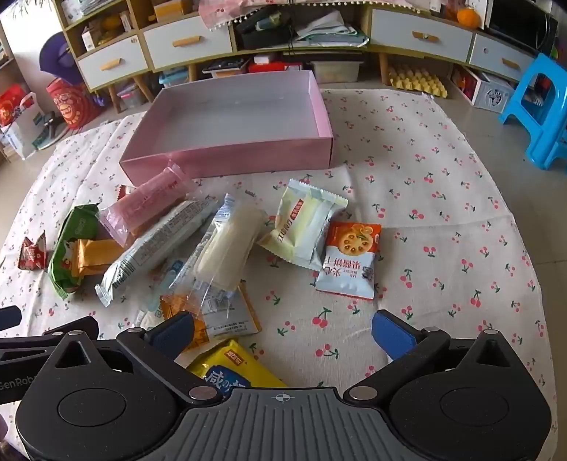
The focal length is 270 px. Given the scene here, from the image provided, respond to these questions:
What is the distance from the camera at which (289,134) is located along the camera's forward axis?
0.357 metres

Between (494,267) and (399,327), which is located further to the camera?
(494,267)

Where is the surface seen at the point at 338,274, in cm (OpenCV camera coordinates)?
(4.7, 3.7, 22.8)

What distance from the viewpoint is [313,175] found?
30.9cm

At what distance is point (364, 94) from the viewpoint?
415 millimetres

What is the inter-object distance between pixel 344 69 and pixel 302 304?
1.140m

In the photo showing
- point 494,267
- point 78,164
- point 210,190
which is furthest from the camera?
point 78,164

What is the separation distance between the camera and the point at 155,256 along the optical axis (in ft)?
0.718

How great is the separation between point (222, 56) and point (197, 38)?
14.0 cm

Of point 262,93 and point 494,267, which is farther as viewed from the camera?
point 262,93

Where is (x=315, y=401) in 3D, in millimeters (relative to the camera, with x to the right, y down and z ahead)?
(7, 38, 52)

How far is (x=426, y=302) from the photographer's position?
212 millimetres

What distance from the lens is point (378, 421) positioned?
0.044m

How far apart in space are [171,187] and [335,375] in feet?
0.758

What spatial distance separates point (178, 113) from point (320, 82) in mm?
883

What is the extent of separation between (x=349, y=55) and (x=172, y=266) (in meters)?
1.113

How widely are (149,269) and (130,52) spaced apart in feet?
3.915

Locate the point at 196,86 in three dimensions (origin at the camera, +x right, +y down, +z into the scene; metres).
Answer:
(-0.144, -0.242, 0.396)

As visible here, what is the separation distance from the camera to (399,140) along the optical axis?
0.339 metres

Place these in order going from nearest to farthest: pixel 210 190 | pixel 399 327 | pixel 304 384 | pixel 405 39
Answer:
pixel 399 327 → pixel 304 384 → pixel 210 190 → pixel 405 39

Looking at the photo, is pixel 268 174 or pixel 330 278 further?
pixel 268 174

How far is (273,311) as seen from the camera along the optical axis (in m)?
0.221

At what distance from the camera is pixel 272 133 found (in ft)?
1.182
